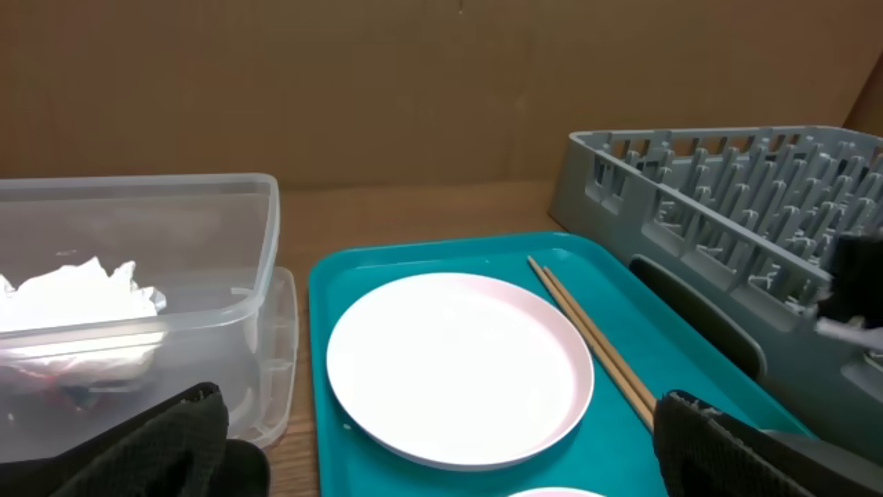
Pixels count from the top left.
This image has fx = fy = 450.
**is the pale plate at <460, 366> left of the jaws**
no

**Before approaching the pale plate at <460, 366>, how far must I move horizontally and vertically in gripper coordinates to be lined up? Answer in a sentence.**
To center the pale plate at <460, 366> on the tool axis, the gripper moves 13 millimeters right and 150 millimeters down.

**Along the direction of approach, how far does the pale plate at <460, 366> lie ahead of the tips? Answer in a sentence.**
Depth-wise, along the approach, the pale plate at <460, 366> lies in front of the fingers by 188 millimeters.

